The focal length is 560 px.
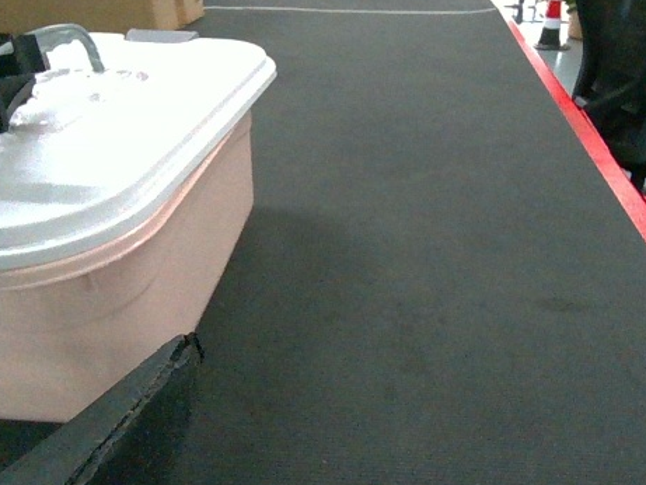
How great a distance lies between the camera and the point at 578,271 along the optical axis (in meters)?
0.477

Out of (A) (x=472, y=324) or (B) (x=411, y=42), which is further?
(B) (x=411, y=42)

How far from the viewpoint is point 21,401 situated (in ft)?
1.113

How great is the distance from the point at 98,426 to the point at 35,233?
19.8 cm

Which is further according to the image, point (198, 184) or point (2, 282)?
point (198, 184)

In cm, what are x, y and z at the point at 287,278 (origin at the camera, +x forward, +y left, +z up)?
(48.5, 2.9, -3.0)

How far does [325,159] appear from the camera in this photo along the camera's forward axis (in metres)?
0.690

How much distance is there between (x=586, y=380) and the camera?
37.4 centimetres

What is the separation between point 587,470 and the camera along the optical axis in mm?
320

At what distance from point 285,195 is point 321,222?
0.070 m

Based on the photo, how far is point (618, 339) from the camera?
403 millimetres

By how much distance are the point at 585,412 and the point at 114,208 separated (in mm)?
306

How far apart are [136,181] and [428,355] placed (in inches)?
9.16

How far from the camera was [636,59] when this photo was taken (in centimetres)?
143.7

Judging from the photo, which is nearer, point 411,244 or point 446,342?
point 446,342

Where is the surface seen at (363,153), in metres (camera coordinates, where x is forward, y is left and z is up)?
(0.704, -0.052, 0.112)

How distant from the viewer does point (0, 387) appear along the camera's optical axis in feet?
1.090
